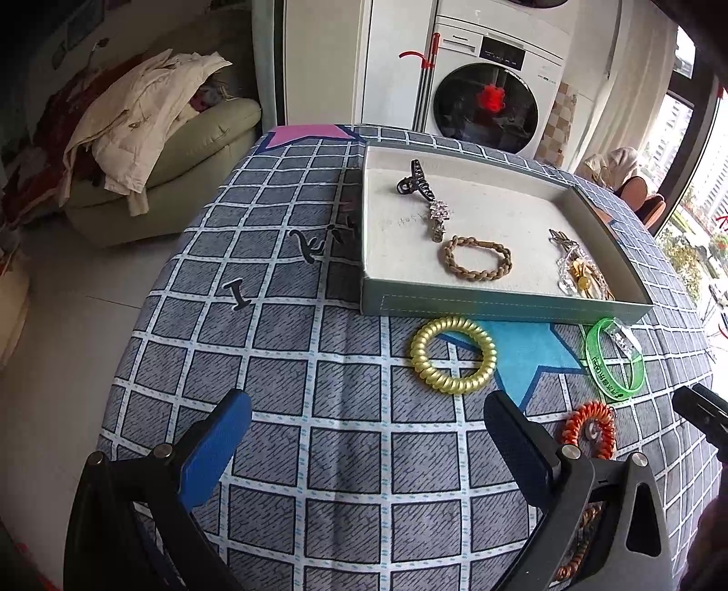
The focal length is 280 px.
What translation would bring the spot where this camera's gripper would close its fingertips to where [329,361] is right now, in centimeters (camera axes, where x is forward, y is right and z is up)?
(3.2, -2.2, 0.5)

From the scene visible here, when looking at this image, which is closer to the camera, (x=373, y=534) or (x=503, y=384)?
(x=373, y=534)

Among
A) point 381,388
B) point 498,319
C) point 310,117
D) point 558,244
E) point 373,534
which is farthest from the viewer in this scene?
point 310,117

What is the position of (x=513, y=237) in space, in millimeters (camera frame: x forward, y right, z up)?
(245, 145, 73)

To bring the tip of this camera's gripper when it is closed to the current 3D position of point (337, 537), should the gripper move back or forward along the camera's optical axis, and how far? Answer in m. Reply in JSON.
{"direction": "back", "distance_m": 0.025}

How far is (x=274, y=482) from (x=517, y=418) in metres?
0.12

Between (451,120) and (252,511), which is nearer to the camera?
(252,511)

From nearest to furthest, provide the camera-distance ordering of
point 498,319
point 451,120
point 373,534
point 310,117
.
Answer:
point 373,534
point 498,319
point 310,117
point 451,120

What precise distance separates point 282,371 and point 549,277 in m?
0.23

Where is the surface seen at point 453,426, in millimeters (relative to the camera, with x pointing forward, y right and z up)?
(145, 49, -65)

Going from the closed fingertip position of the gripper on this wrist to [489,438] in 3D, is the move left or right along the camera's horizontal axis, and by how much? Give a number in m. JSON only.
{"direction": "right", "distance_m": 0.071}

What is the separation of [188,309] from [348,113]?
97.4cm

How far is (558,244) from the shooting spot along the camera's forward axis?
24.9cm

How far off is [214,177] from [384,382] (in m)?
0.88

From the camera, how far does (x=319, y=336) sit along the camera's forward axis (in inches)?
6.75

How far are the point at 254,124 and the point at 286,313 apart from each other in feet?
3.36

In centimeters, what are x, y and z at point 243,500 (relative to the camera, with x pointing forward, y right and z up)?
(11.3, -6.5, -10.0)

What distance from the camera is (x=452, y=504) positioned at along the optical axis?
4.65 inches

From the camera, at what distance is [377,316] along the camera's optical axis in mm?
184

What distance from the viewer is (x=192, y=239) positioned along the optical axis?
220 millimetres

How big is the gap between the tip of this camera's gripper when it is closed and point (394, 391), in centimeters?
3.1

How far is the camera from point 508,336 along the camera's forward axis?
18.1cm

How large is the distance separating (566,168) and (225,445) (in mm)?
1755

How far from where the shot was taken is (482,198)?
281mm

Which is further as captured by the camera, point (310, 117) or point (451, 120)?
point (451, 120)

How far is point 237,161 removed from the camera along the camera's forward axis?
2.506 feet

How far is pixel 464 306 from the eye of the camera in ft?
0.56
